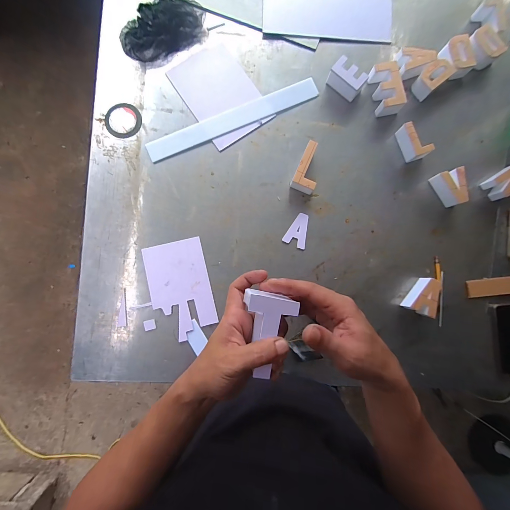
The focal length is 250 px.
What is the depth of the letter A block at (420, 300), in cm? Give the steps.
Opposite edges: (432, 277), (418, 314)
Actual size ≈ 8.9 cm
Size in pixels = sqrt((432 - 418)^2 + (314 - 277)^2) = 40 px
Depth = focal length * actual size / size in pixels = 250 * 8.9 / 40 = 55.6 cm
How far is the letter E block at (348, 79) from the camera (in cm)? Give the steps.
Opposite edges: (331, 67), (360, 90)
Actual size ≈ 9.1 cm
Size in pixels = sqrt((360 - 331)^2 + (90 - 67)^2) = 37 px
Depth = focal length * actual size / size in pixels = 250 * 9.1 / 37 = 61.5 cm
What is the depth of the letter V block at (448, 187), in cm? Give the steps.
Opposite edges: (429, 184), (465, 173)
Actual size ≈ 9.0 cm
Size in pixels = sqrt((465 - 429)^2 + (184 - 173)^2) = 38 px
Depth = focal length * actual size / size in pixels = 250 * 9.0 / 38 = 59.2 cm
